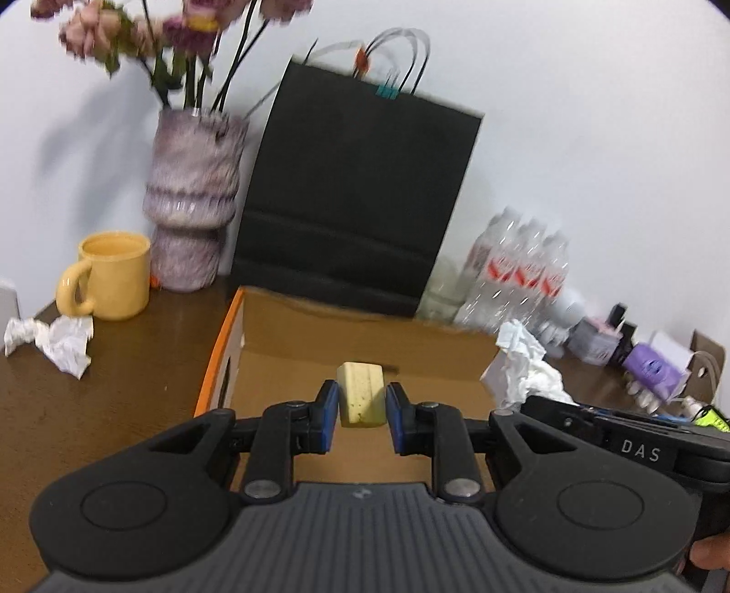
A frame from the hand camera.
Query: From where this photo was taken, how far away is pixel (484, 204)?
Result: I'd estimate 21.3in.
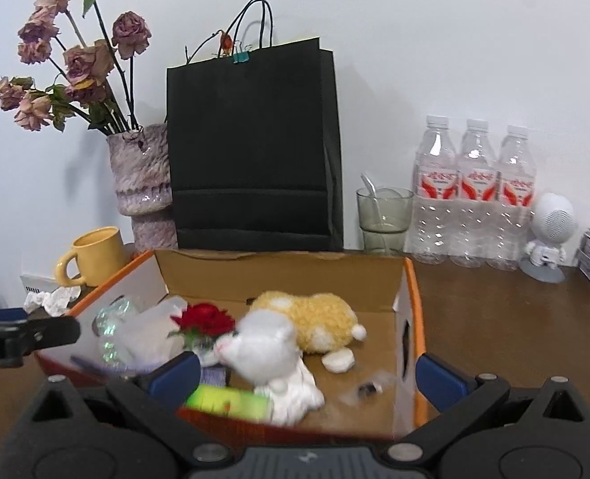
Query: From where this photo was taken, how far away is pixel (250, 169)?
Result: I'd estimate 18.0in.
